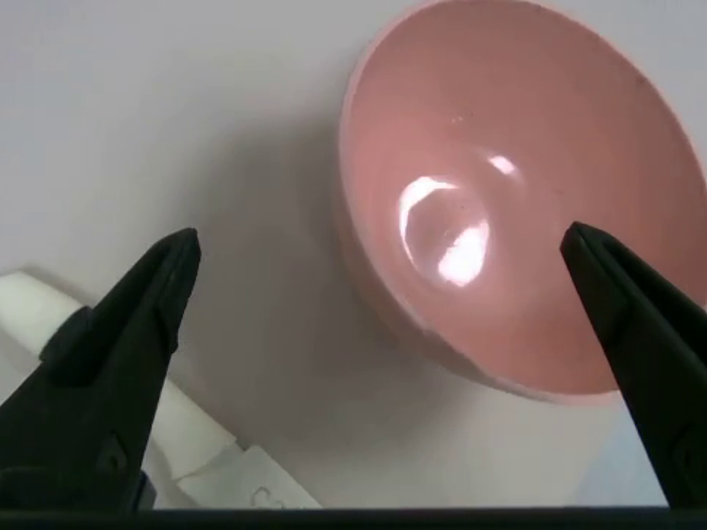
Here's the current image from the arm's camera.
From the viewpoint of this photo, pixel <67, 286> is 19 centimeters away.
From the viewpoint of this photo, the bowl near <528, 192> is 24 centimeters away.
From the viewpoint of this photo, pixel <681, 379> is 8 centimeters away.
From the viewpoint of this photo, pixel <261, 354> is 20 centimeters away.
